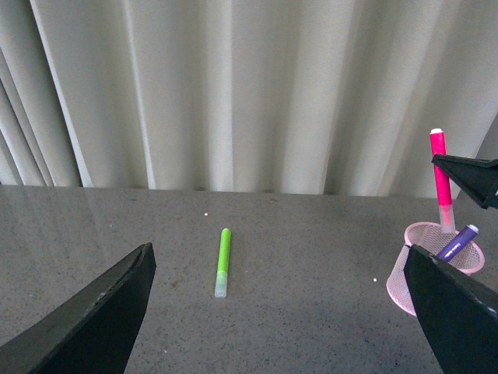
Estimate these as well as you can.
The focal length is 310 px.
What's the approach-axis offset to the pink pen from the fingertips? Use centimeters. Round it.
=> Approx. 23 cm.
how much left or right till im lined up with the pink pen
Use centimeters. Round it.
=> Looks like 19 cm right.
